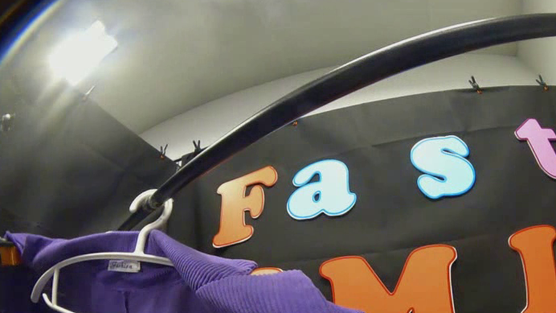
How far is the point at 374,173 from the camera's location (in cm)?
76.2

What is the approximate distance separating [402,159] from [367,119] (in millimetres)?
264

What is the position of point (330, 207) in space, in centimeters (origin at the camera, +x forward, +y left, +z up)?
(75.4, -15.9, -17.6)

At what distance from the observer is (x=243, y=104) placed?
6.539ft

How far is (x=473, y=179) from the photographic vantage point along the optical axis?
1.925 feet

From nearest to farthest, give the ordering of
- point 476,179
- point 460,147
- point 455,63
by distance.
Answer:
point 476,179, point 460,147, point 455,63

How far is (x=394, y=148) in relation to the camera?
0.791 m

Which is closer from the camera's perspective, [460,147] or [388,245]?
[388,245]

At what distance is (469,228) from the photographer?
506 mm

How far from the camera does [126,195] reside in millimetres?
995

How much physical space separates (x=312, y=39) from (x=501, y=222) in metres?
1.842

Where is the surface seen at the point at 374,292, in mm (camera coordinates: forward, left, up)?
(522, -231, -381)

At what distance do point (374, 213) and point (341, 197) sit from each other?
0.123 meters

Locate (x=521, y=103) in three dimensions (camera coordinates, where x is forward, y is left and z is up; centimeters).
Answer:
(66.6, -91.3, 31.9)

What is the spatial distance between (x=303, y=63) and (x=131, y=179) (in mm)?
1590

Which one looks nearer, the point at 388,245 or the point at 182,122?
the point at 388,245

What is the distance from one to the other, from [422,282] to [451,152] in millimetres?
469

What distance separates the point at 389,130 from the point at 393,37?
131.3 centimetres

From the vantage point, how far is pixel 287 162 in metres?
0.976

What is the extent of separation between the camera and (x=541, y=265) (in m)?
0.331

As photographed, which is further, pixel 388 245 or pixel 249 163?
pixel 249 163

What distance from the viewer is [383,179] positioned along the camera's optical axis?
0.733 meters

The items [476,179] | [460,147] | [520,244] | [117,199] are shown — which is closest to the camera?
[520,244]
